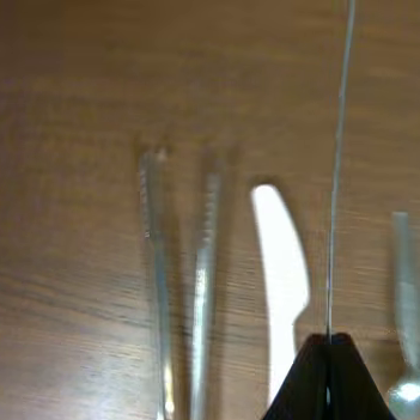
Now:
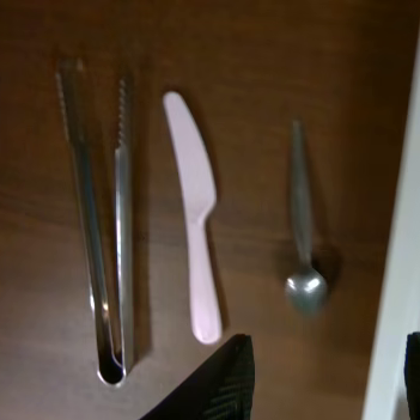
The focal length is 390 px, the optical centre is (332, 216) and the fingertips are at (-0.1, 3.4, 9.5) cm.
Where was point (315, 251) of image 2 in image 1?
out of view
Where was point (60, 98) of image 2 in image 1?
[142, 193]
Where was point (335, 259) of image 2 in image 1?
out of view
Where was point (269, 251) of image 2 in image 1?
[366, 351]
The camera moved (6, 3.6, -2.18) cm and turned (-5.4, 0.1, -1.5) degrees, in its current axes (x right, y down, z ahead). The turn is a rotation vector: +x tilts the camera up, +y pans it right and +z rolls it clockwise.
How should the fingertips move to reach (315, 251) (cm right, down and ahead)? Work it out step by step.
Same point in image 1: out of view, so can't triangulate
Depth ≈ 26.0 cm
Right of the camera = (x − centre x) × depth / focal length = (315 − 332) × 26.0 / 390 = -1.1 cm
Down from the camera = (y − centre y) × depth / focal length = (251 − 216) × 26.0 / 390 = 2.3 cm
Offset = (right, down, depth) − fingertips = (-1.1, 2.3, 26.0) − (-0.1, 3.4, 9.5) = (-1.0, -1.1, 16.5) cm
Is that point where the fingertips would close? no
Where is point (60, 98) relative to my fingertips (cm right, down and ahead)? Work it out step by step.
Same point in image 1: (142, 193)
Lens distortion: small
Without the rotation = (142, 193) rotated by (5.4, -0.1, 1.5) degrees = (140, 151)
Disparity in x = 140 − 60 = 80 px
Pixels from centre = 140 − 332 = -192 px
Depth = (focal length × move right − pixels from centre × move ahead) / disparity = (390 × 6 − (-192) × (-2.18)) / 80 = (2340 − 418.56) / 80 = 1921.44 / 80 = 24.0 cm
Right of the camera ≈ -17.0 cm
Down from the camera ≈ -7.3 cm
Offset = (right, down, depth) − fingertips = (-17.0, -7.3, 24.0) − (-0.1, 3.4, 9.5) = (-16.9, -10.7, 14.5) cm
Is that point where the fingertips would close? no
